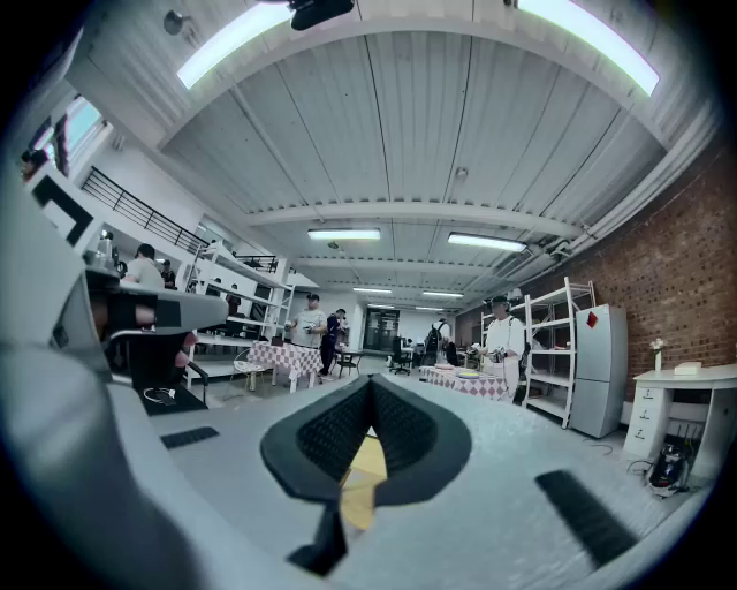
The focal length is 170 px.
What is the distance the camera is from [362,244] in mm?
3572

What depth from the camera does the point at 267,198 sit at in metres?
2.372

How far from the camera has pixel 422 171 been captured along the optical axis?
1719 millimetres

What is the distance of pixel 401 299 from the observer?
561.3cm

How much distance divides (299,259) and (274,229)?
1.382 meters

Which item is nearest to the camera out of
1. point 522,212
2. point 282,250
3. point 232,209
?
point 522,212

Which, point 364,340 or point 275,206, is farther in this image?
point 364,340

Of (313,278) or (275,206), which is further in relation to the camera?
(313,278)

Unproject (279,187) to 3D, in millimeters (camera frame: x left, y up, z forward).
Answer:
(1327, 1505, 2143)

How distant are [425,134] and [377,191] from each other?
98.0 cm

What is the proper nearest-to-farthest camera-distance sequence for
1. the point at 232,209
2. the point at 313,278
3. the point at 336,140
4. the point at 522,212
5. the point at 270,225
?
1. the point at 336,140
2. the point at 522,212
3. the point at 232,209
4. the point at 270,225
5. the point at 313,278

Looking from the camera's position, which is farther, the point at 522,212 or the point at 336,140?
the point at 522,212

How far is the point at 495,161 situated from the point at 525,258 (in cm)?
204.4

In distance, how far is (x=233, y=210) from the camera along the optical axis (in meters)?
2.544

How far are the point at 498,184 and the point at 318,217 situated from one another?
249.8 cm

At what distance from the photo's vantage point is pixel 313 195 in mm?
2301

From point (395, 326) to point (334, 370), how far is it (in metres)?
2.581

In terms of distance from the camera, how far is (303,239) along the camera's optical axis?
356.0 cm

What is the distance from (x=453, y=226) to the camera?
2.566 metres

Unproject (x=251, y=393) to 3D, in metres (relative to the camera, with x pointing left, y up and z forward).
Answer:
(1.681, -1.471, 1.957)

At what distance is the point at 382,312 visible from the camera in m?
6.070

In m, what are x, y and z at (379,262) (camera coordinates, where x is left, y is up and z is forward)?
(-0.230, 0.679, 4.160)

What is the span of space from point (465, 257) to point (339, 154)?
10.187ft
